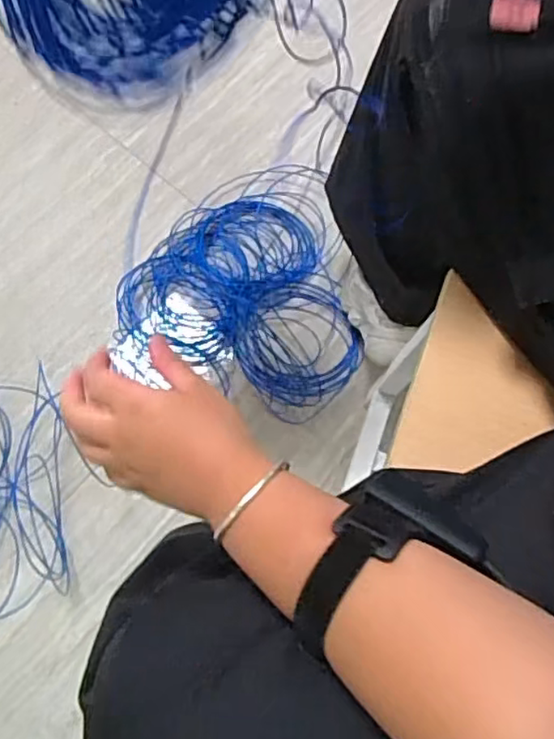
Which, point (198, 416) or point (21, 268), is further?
point (21, 268)

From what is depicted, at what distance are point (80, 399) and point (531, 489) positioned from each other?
0.290m

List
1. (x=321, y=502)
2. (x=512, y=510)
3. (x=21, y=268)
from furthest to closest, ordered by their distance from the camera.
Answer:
(x=21, y=268) > (x=512, y=510) > (x=321, y=502)

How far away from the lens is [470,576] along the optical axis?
32.7 cm

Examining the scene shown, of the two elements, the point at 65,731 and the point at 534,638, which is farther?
the point at 65,731

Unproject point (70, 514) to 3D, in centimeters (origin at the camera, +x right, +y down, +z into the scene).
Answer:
(-29.6, 20.2, 91.4)

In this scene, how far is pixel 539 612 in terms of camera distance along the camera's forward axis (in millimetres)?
319

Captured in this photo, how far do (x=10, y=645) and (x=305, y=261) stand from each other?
688 millimetres

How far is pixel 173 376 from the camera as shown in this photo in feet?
1.340

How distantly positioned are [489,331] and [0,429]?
0.724m

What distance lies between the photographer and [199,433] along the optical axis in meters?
0.378

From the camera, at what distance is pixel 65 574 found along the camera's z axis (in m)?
0.867

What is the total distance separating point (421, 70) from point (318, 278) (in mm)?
510

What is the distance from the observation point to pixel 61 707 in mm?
869

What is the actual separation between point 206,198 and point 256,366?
0.965ft

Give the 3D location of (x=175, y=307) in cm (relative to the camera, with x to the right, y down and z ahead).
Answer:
(-16.0, -9.9, 97.5)

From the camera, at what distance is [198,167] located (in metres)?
1.063

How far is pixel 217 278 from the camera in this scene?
1.003m

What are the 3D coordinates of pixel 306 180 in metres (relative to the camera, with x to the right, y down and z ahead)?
(0.045, -0.312, 1.021)

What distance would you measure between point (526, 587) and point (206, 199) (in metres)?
0.803

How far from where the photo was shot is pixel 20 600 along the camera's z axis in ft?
2.883

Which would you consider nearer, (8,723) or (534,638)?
(534,638)

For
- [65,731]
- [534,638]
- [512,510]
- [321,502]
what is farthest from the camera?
[65,731]
